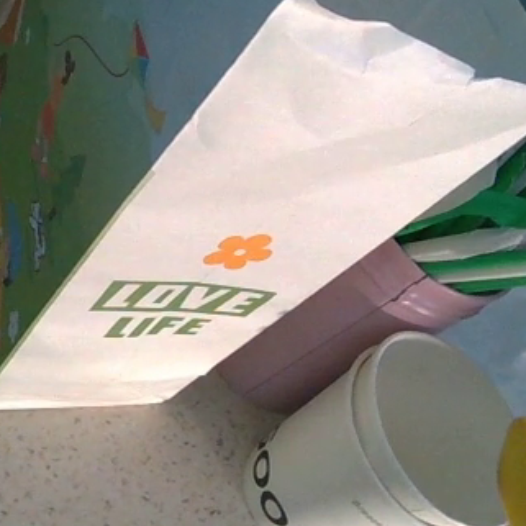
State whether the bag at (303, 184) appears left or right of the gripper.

Looks like right.

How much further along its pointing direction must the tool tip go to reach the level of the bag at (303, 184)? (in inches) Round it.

4 inches.

